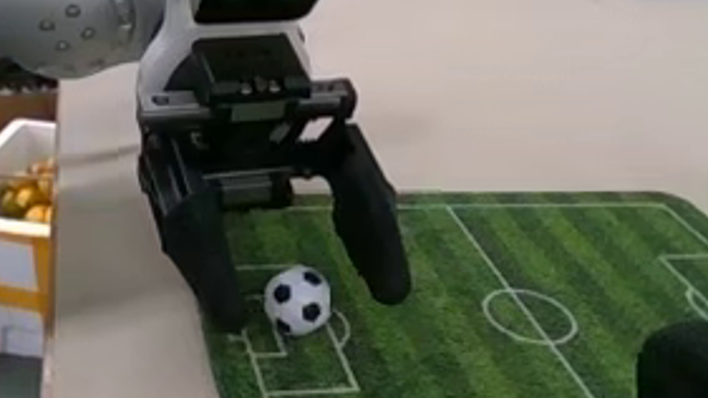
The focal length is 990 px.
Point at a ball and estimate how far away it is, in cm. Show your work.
Pixel: (298, 301)
Edges: (297, 265), (297, 336)
Size in the image = 336 - 265 = 71 px
Actual size: about 2.3 cm
Distance from the camera = focal length * actual size / size in the image = 990 * 2.3 / 71 = 32.1 cm
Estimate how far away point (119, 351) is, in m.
0.320
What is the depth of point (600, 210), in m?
0.435
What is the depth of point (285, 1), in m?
0.328
